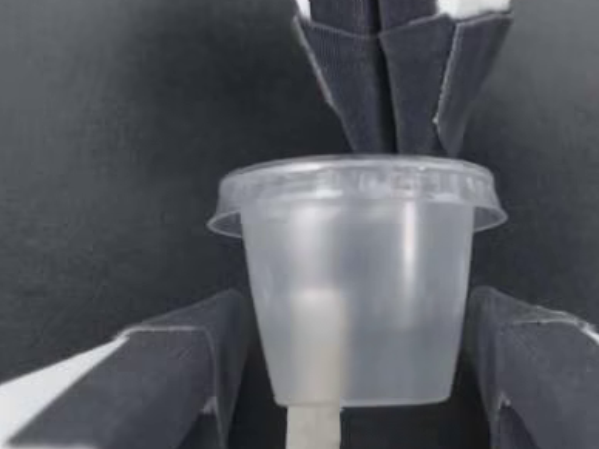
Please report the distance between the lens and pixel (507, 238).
16.9 cm.
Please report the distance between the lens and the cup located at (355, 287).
11.0 cm.
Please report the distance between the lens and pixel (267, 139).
17.9 cm.
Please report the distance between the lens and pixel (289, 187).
11.1 cm.
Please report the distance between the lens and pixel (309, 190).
11.0 cm.
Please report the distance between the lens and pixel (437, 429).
15.3 cm.
